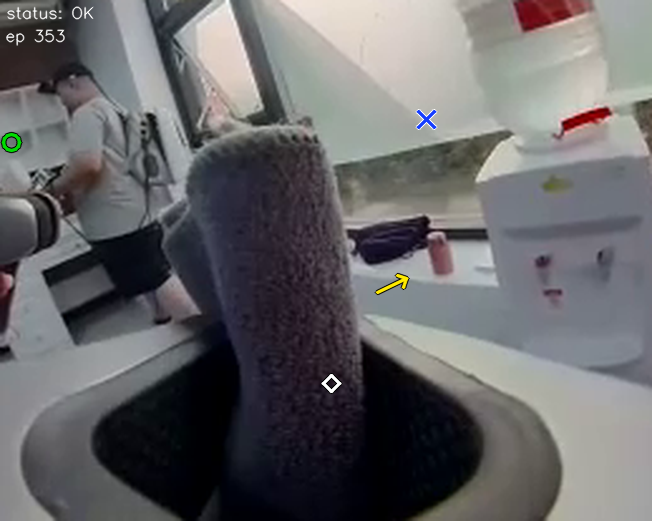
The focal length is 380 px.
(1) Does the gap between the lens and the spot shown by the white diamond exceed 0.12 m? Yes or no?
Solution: no
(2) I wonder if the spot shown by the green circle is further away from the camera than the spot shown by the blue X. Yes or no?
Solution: yes
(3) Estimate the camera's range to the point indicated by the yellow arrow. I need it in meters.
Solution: about 1.42 m
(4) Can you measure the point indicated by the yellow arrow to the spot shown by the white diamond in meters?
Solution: about 1.36 m
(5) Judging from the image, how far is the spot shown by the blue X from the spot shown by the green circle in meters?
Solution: about 2.93 m
